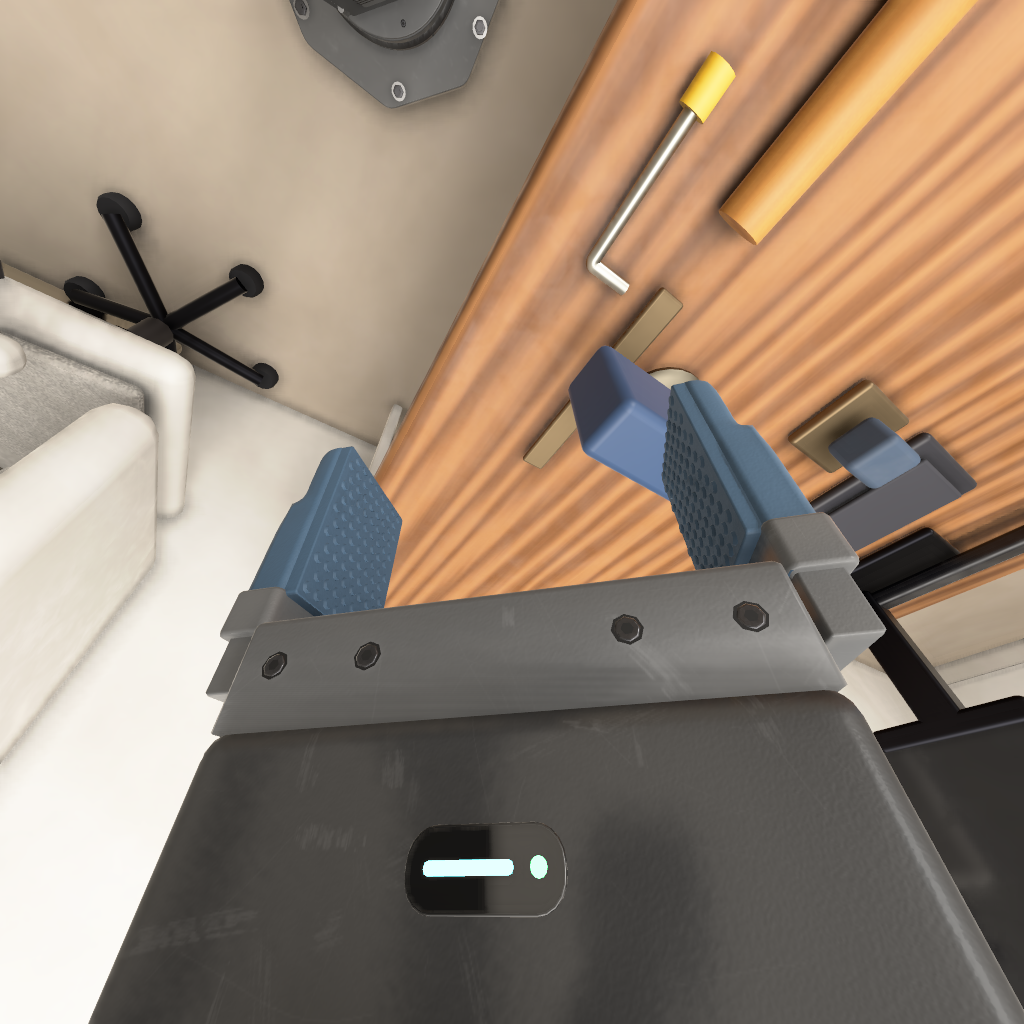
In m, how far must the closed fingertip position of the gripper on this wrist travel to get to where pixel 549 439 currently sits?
0.33

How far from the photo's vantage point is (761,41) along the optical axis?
254mm

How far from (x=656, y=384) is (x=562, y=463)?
0.618 feet

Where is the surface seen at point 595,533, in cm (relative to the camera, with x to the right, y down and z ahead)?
(12.3, 3.2, 58.5)

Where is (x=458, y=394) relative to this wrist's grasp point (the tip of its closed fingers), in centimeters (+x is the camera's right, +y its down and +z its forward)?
(-5.8, -10.9, 29.3)

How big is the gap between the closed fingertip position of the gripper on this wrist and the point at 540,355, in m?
0.30

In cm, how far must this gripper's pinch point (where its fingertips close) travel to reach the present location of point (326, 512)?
5.9

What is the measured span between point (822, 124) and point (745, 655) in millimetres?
375

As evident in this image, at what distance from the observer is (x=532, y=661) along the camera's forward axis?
61 millimetres

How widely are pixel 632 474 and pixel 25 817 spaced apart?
905 mm

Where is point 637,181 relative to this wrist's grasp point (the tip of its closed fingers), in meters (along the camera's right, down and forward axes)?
(0.092, -0.229, 0.163)

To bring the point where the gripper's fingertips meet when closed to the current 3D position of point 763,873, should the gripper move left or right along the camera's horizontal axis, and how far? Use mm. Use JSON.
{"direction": "right", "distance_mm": 25}

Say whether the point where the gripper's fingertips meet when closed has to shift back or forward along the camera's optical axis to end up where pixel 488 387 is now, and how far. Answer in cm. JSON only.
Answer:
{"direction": "forward", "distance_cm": 28.8}

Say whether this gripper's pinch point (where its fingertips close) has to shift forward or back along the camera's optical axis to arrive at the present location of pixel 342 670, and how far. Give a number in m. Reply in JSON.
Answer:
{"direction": "back", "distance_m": 0.064}

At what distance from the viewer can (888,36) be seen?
231mm

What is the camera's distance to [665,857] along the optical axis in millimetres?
43

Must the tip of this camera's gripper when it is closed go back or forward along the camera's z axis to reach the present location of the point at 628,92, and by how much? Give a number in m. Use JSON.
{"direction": "forward", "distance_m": 0.138}

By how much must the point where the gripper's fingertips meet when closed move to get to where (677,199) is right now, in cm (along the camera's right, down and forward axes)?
(12.8, -22.8, 17.9)

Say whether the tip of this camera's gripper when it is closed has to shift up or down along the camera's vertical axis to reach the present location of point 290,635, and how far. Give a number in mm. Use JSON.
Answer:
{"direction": "down", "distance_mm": 39}

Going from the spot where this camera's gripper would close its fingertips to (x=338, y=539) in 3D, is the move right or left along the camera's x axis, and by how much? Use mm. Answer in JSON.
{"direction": "left", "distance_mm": 48}
